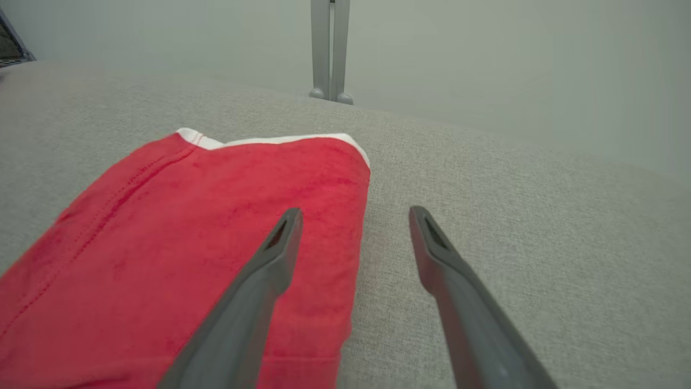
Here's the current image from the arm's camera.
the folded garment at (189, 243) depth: 12.6 centimeters.
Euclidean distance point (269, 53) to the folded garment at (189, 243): 60.7 centimeters.
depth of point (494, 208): 21.9 centimeters.
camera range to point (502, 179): 25.0 centimeters.
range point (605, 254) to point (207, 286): 27.3 centimeters.
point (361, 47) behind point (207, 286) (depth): 44.0 centimeters.
